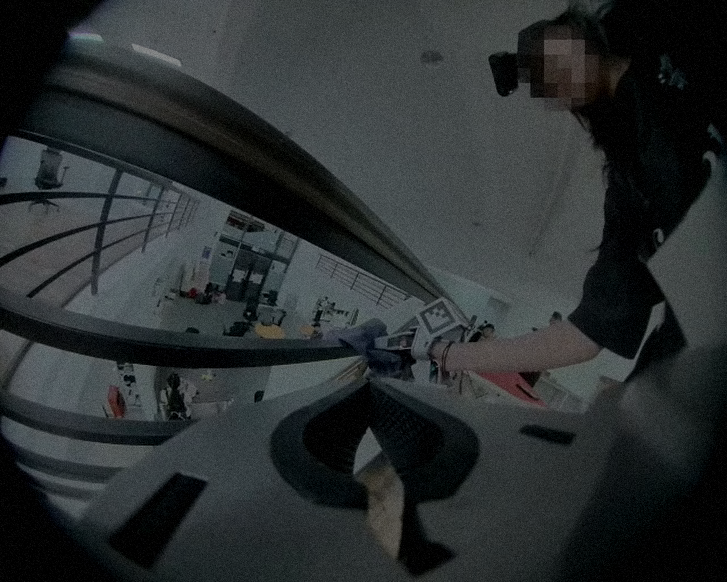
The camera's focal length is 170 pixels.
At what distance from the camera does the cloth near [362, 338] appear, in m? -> 0.40 m
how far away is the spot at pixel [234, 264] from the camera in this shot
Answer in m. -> 6.54 m
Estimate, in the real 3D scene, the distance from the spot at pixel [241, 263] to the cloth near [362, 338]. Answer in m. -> 8.63 m
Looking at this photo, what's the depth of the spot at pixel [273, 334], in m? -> 5.11 m
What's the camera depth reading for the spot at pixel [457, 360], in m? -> 0.28 m
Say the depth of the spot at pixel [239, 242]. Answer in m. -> 6.37 m
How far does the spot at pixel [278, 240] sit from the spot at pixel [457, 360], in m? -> 9.00 m
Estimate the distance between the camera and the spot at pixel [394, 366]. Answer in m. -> 0.36 m
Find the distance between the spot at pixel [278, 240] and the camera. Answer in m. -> 7.67 m
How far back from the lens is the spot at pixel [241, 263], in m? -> 6.75 m
